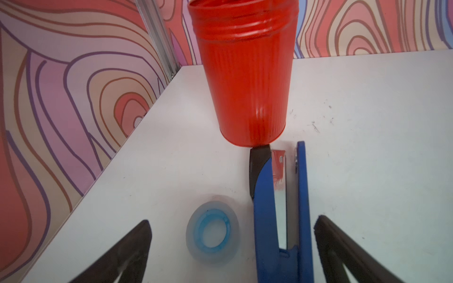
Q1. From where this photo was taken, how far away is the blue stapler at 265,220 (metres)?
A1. 0.140 meters.

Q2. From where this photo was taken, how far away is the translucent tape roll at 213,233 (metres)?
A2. 0.160 meters.

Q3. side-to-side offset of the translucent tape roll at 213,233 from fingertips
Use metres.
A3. Left 0.014 meters.

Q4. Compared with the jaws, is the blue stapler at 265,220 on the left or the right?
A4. Right.

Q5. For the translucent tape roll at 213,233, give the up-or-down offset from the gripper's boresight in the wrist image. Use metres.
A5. Down 0.064 meters.

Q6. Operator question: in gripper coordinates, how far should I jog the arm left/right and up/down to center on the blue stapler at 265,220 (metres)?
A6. Right 0.034 meters, then down 0.035 meters.

